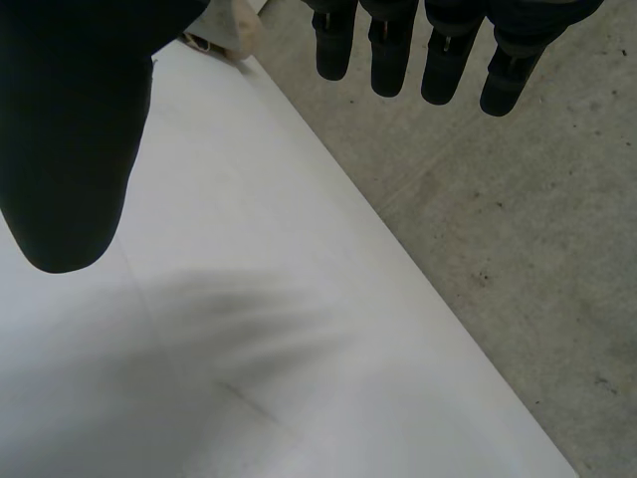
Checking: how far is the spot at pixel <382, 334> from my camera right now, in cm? 39.8 cm
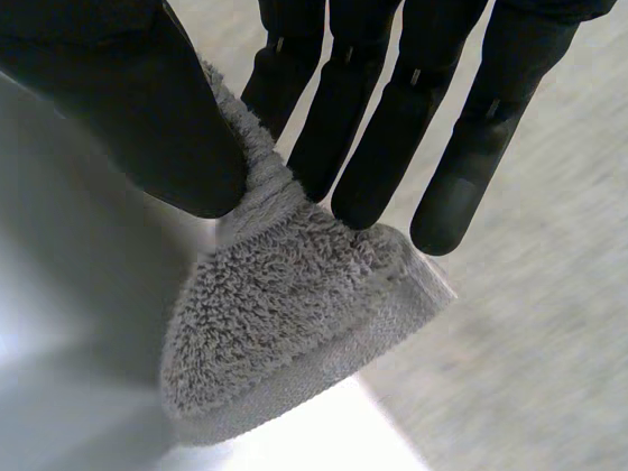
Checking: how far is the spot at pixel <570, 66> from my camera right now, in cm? 50.3 cm
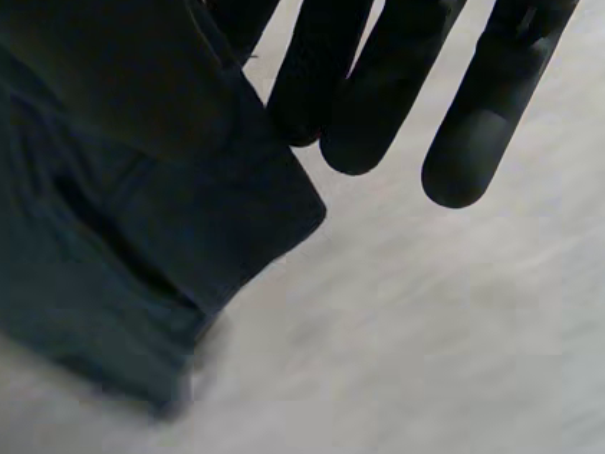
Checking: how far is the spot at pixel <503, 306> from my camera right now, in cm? 58.5 cm
